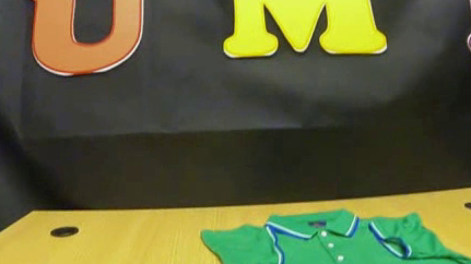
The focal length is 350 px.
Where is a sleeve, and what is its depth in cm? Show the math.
Pixel: (244, 247)
Edge pixels: (214, 252), (274, 245)
Apparent span = √((274 − 214)² + (252 − 245)²) = 60 px
Actual span ≈ 8.9 cm
Distance = focal length × actual span / apparent span = 350 × 8.9 / 60 = 51.9 cm
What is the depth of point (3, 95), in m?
0.682
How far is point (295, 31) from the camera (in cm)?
63.1
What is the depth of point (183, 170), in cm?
69.9
